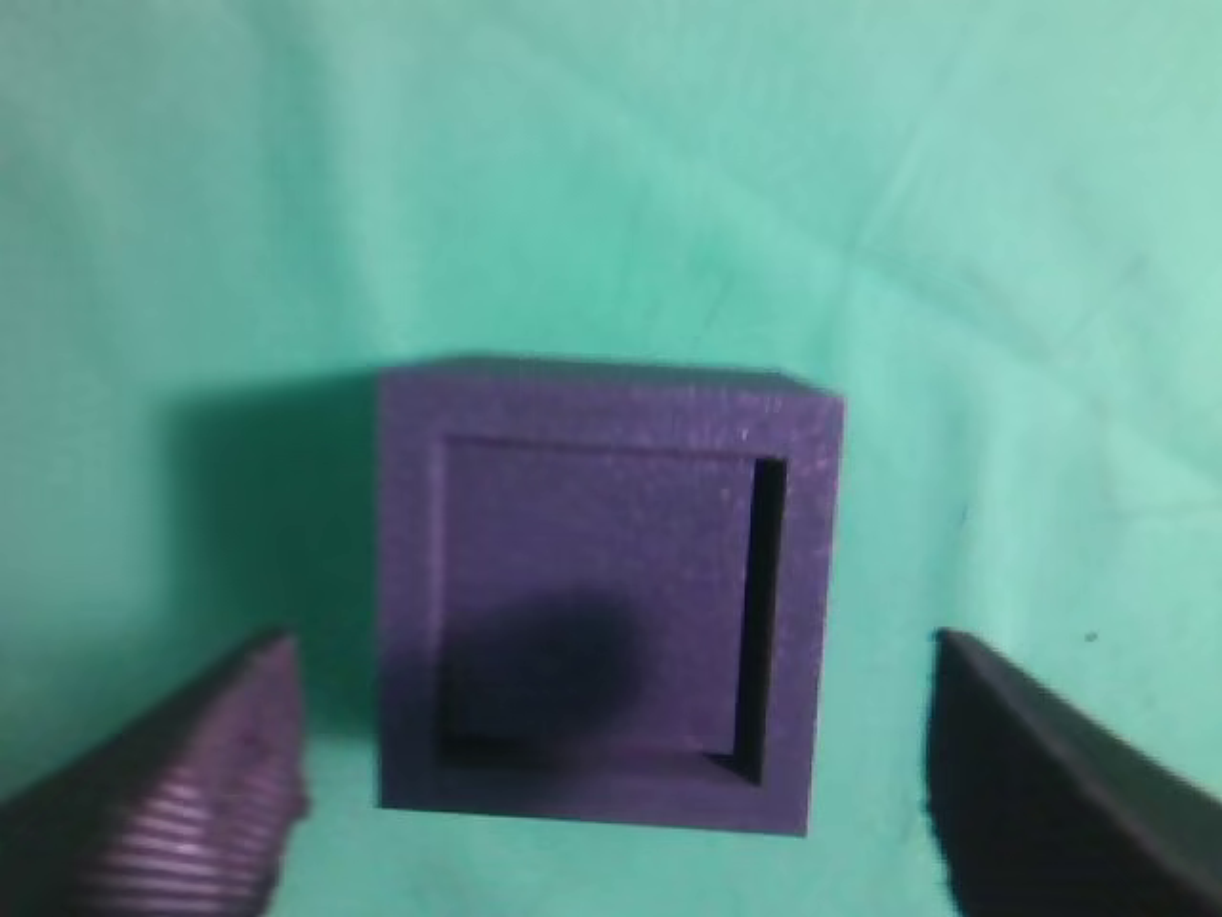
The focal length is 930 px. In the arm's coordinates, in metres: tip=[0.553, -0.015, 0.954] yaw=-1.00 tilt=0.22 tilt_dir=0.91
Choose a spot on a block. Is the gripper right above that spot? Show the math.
Block: at (589, 602)
Where the gripper would land: (622, 497)
Error right in the picture ~ -0.006 m
Error up in the picture ~ -0.021 m
Picture right, in the arm's axes = (cos(yaw), sin(yaw)) = (cos(-1.00), sin(-1.00)) = (0.540, -0.841)
Picture up, in the arm's axes = (-sin(yaw), cos(yaw)) = (0.841, 0.540)
Move = error right * picture right + error up * picture up = -0.006 * (0.540, -0.841) + (-0.021) * (0.841, 0.540) = (-0.021, -0.006) m
Target = tip + move = (0.553, -0.015) + (-0.021, -0.006) = (0.532, -0.021) m
Length of the move = sqrt((-0.021)**2 + (-0.006)**2) = 0.022 m
Lined up (within 0.02 m)? 0.022 >= 0.02, so no
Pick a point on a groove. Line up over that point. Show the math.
Groove: at (405, 595)
Where the gripper would land: (622, 497)
Error right in the picture ~ -0.041 m
Error up in the picture ~ -0.019 m
Picture right, in the arm's axes = (cos(yaw), sin(yaw)) = (cos(-1.00), sin(-1.00)) = (0.540, -0.841)
Picture up, in the arm's axes = (-sin(yaw), cos(yaw)) = (0.841, 0.540)
Move = error right * picture right + error up * picture up = -0.041 * (0.540, -0.841) + (-0.019) * (0.841, 0.540) = (-0.038, 0.024) m
Target = tip + move = (0.553, -0.015) + (-0.038, 0.024) = (0.515, 0.009) m
Length of the move = sqrt((-0.038)**2 + 0.024**2) = 0.045 m
Lined up to begin with (within 0.02 m)? 0.045 >= 0.02, so no
